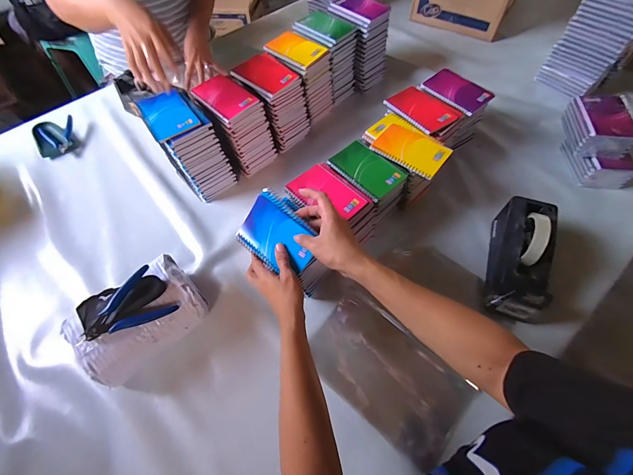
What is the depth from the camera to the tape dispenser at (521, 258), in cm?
55.0
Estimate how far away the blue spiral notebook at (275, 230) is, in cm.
47.8
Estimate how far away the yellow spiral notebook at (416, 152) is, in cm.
58.6
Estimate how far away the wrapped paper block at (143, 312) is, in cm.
50.6
